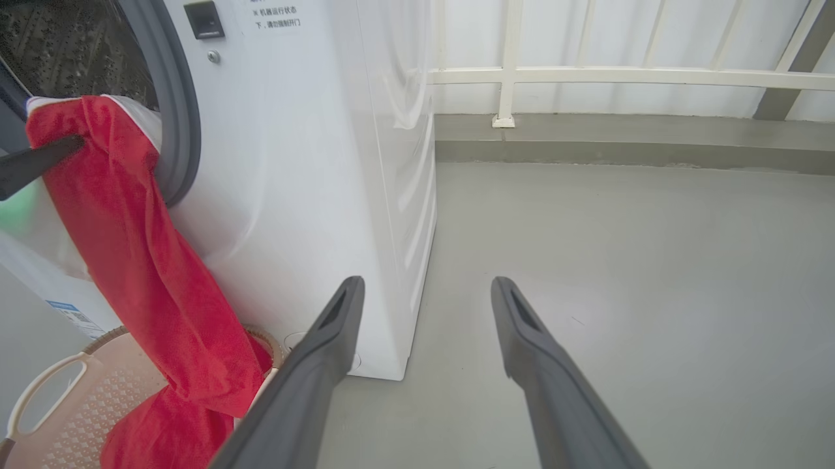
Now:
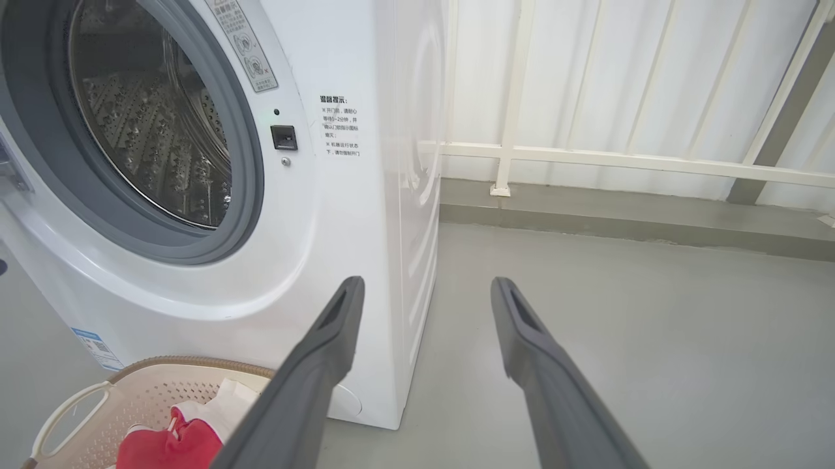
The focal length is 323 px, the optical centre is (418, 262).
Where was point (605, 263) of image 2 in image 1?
[622, 193]
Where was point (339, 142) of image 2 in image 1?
[270, 8]
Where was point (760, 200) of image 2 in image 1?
[791, 116]
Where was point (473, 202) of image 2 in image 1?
[473, 136]
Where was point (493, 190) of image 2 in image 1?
[495, 121]
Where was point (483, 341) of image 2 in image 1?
[491, 284]
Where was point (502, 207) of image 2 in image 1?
[506, 139]
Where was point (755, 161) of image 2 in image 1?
[790, 68]
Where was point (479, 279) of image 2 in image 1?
[484, 220]
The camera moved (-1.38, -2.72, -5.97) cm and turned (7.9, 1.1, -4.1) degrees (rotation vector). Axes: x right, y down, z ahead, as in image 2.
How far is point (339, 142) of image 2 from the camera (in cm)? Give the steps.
Match in image 1: (270, 8)
Lens distortion: too large to triangulate
Depth by eye ≈ 24.6 cm
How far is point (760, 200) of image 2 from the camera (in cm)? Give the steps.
Match in image 1: (791, 116)
Lens distortion: too large to triangulate
Depth by eye ≈ 104.2 cm
